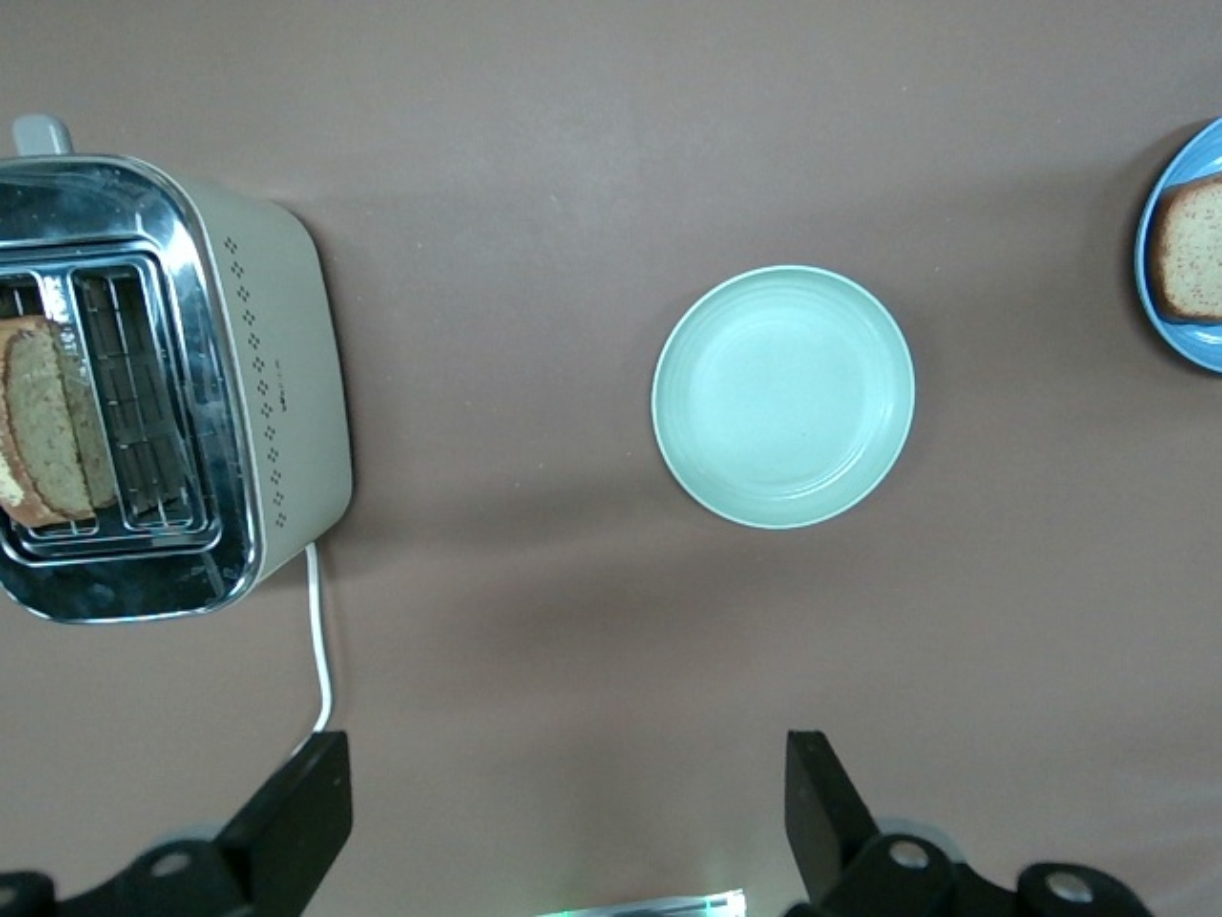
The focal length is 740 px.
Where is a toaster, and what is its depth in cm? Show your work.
Position in the image: (180, 287)
Edges: (175, 176), (175, 616)
Apparent span = 616 - 176 = 440 px
Physical span ≈ 23.8 cm
Depth = focal length · physical span / apparent span = 740 · 23.8 / 440 = 40.0 cm
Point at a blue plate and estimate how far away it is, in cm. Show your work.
Position in the image: (783, 383)
Edges: (783, 266), (783, 528)
Apparent span = 528 - 266 = 262 px
Physical span ≈ 20.0 cm
Depth = focal length · physical span / apparent span = 740 · 20.0 / 262 = 56.5 cm
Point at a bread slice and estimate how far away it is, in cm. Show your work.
Position in the image: (1186, 243)
Edges: (1185, 184), (1185, 319)
Apparent span = 319 - 184 = 135 px
Physical span ≈ 9.8 cm
Depth = focal length · physical span / apparent span = 740 · 9.8 / 135 = 53.7 cm
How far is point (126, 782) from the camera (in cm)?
63.5
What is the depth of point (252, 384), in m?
0.412
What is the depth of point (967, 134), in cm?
54.2
